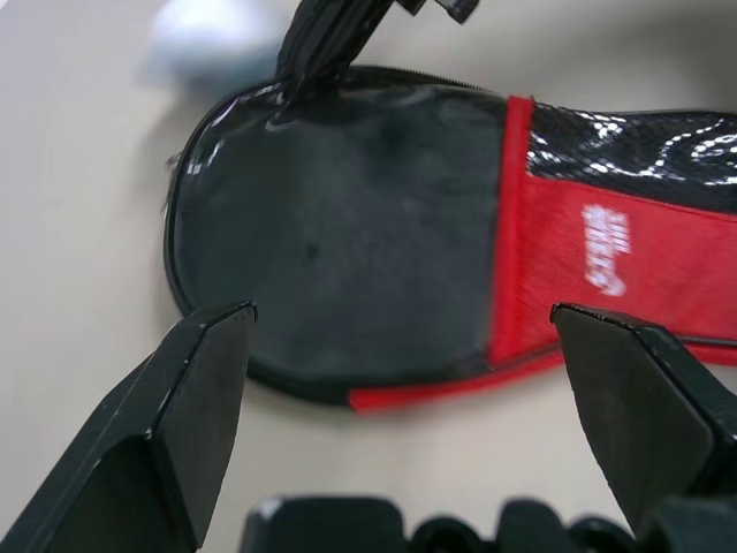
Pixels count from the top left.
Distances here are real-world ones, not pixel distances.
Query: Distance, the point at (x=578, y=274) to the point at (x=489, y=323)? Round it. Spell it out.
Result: five centimetres
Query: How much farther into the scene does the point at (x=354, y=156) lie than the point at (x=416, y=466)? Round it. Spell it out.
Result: six centimetres
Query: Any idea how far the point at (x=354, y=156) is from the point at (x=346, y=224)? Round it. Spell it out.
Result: four centimetres
